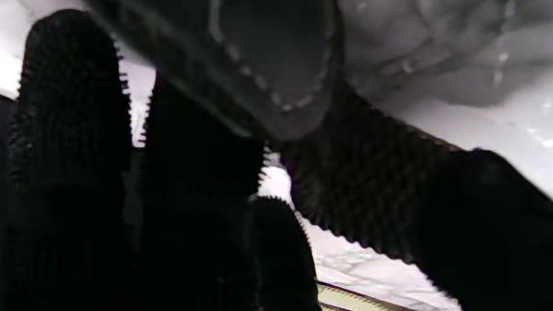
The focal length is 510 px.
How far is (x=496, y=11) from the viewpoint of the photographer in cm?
9.3

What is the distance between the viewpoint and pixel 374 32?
0.101 m

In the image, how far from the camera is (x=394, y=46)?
105 mm

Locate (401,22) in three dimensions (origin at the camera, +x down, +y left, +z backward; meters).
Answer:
(-0.024, -0.022, -0.098)

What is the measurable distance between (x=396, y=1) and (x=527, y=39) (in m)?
0.025

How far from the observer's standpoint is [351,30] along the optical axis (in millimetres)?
101

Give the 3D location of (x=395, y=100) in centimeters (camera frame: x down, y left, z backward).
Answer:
(-1.3, -2.6, -12.4)

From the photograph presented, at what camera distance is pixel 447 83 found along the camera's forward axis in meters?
0.115

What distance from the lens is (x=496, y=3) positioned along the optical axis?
0.092 metres

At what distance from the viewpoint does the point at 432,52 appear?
0.347 ft

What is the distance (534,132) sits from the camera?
13.1cm

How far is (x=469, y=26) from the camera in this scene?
9.8cm

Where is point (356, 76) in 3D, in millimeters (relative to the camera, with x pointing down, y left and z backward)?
(-17, -16, -116)
